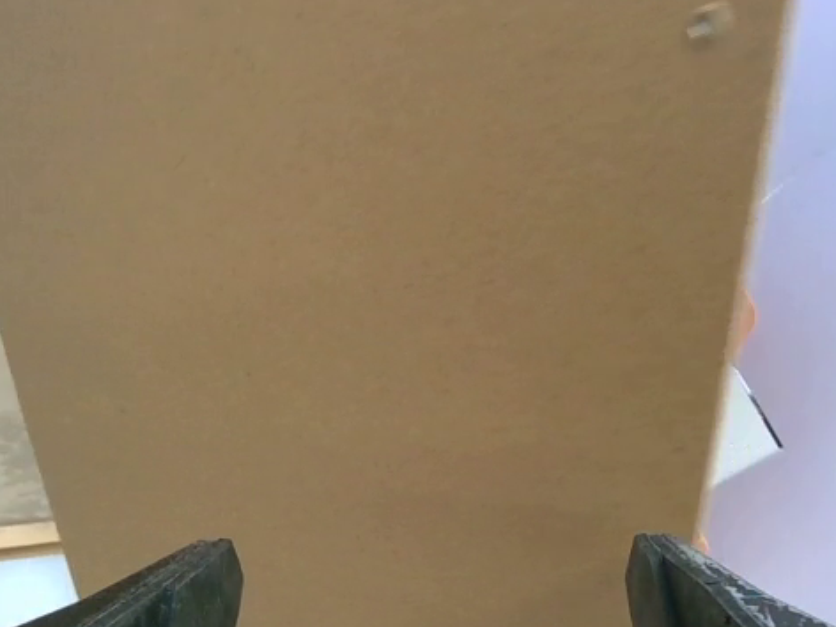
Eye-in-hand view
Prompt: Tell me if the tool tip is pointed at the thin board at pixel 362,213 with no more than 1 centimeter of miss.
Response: no

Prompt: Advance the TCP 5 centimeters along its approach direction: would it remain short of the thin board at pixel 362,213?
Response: yes

